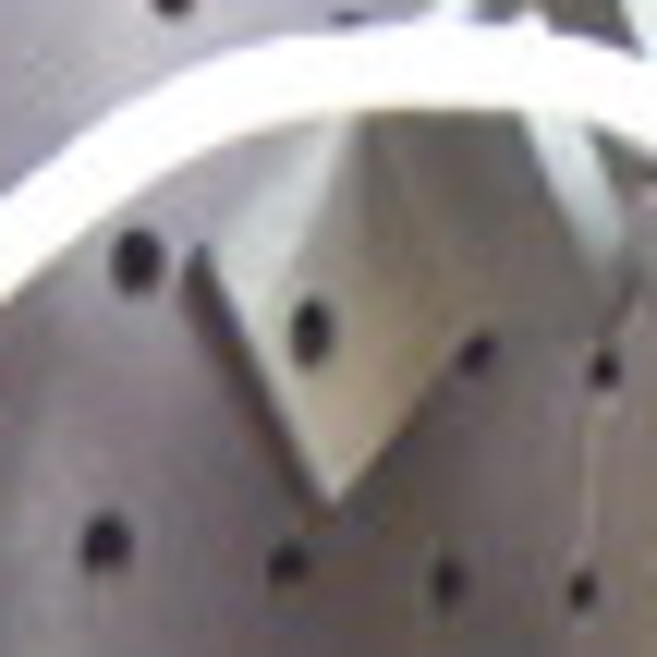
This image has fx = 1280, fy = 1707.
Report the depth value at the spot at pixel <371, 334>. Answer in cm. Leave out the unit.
15.4
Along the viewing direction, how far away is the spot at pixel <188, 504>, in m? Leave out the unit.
0.146
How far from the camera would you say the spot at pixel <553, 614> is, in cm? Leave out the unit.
17.7
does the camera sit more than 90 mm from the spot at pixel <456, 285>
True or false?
true
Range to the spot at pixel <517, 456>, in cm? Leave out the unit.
17.2
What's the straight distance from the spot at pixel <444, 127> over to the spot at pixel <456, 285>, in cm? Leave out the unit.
1.9
